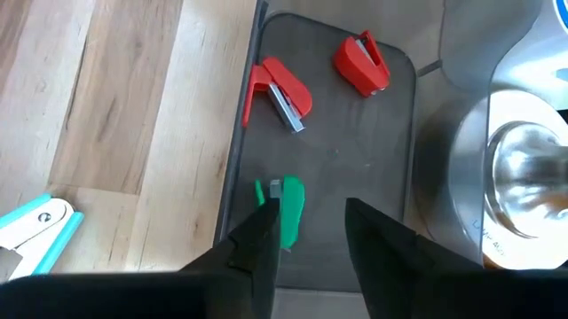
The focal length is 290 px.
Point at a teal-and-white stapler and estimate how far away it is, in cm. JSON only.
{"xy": [38, 227], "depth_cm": 13.2}
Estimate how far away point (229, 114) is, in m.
0.176
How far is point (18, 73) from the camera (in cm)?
14.6
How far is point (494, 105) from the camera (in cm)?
19.0
